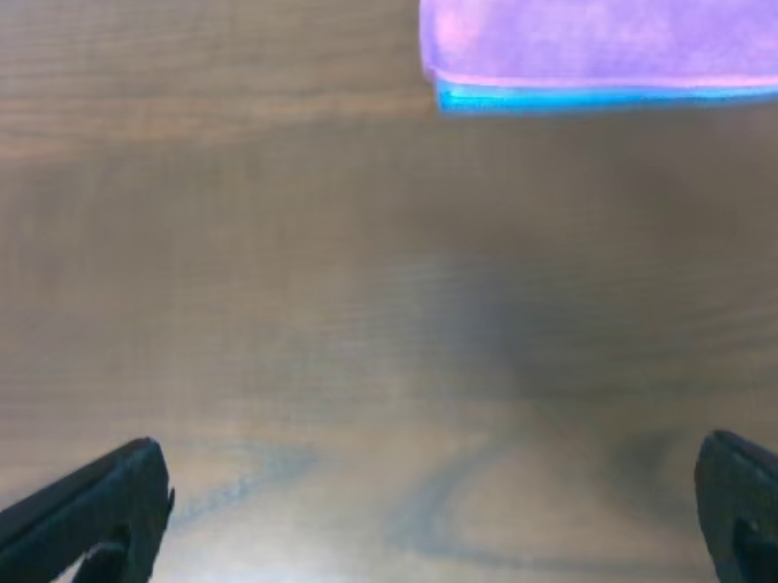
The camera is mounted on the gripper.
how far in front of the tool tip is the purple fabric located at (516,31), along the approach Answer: 10.5 inches
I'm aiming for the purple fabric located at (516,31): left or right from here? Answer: right
